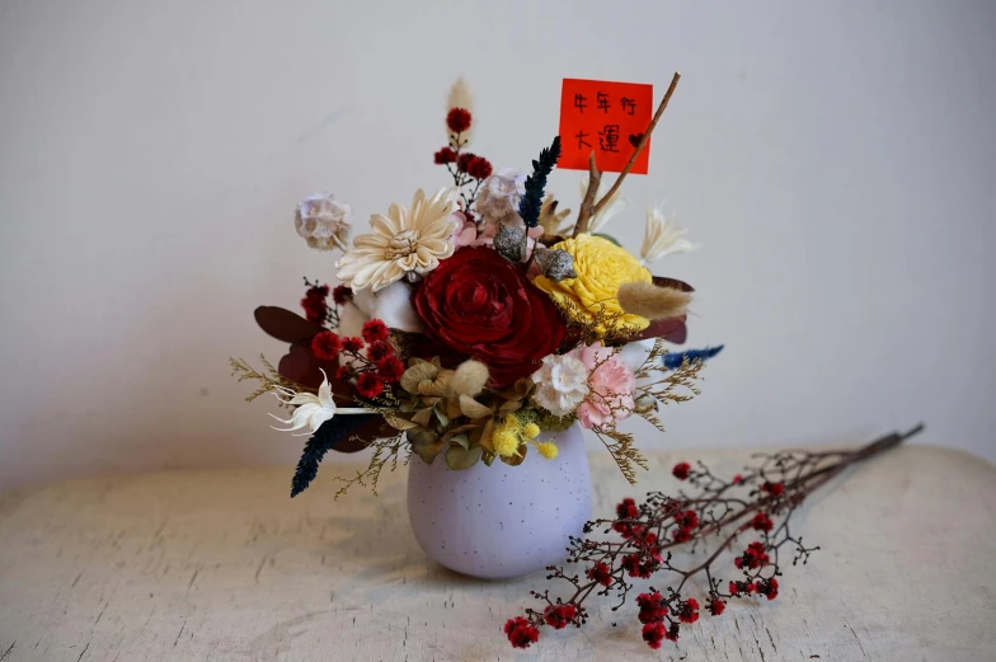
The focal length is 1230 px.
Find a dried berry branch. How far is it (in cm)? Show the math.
Pixel: (695, 535)
Opposite edges: (504, 630), (920, 428)
Size in pixels = sqrt((920 - 504)^2 + (630 - 428)^2) = 462 px
True size ≈ 22.1 cm
Depth = focal length * true size / size in pixels = 1230 * 22.1 / 462 = 58.8 cm
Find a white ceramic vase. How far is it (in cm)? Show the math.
Pixel: (502, 510)
Opposite edges: (412, 529), (591, 491)
Size in pixels = sqrt((591 - 412)^2 + (529 - 491)^2) = 183 px
True size ≈ 8.2 cm
Depth = focal length * true size / size in pixels = 1230 * 8.2 / 183 = 55.1 cm
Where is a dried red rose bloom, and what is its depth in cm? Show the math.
Pixel: (489, 314)
Opposite edges: (428, 273), (549, 353)
Size in pixels = sqrt((549 - 428)^2 + (353 - 273)^2) = 145 px
True size ≈ 6.0 cm
Depth = focal length * true size / size in pixels = 1230 * 6.0 / 145 = 50.9 cm
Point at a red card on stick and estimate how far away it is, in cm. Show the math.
Pixel: (604, 123)
Opposite edges: (557, 162), (652, 99)
Size in pixels = sqrt((652 - 557)^2 + (162 - 99)^2) = 114 px
True size ≈ 5.1 cm
Depth = focal length * true size / size in pixels = 1230 * 5.1 / 114 = 55.0 cm
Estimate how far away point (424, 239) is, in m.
0.52
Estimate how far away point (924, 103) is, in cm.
74.0
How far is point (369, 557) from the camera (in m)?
0.60
